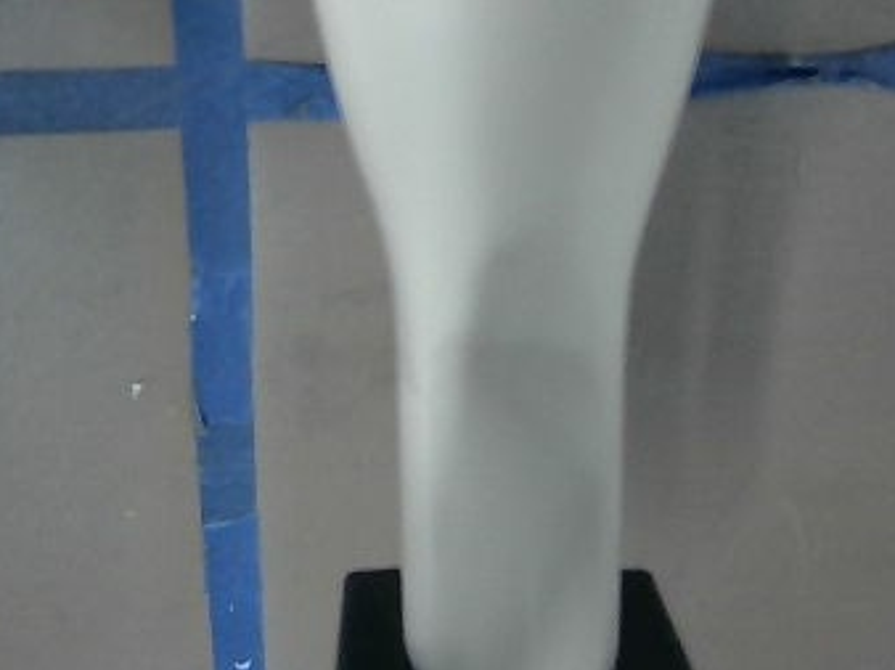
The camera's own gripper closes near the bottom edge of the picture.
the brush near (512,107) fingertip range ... 7.8 centimeters
